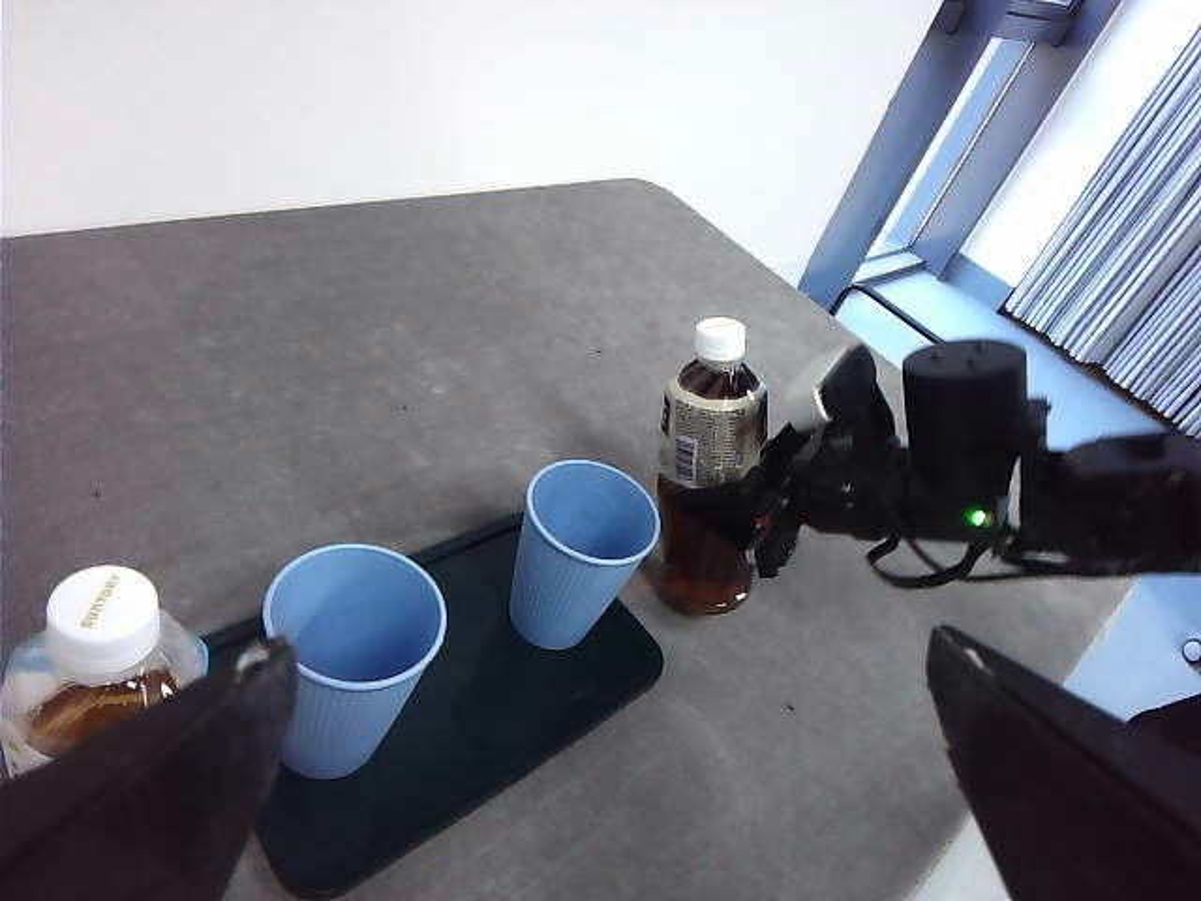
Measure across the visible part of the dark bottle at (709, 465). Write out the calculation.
Actual size: about 5.8 cm
Endpoints: (662, 462), (750, 468)
Apparent size = sqrt((750 - 662)^2 + (468 - 462)^2) = 88 px
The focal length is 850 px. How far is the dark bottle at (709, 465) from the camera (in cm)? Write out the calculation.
Distance = focal length * actual size / apparent size = 850 * 5.8 / 88 = 56.0 cm
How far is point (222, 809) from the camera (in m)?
0.103
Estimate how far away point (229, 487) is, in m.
0.580
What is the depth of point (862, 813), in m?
0.555
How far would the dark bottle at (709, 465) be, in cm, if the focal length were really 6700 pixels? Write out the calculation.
Distance = focal length * actual size / apparent size = 6700 * 5.8 / 88 = 441.6 cm
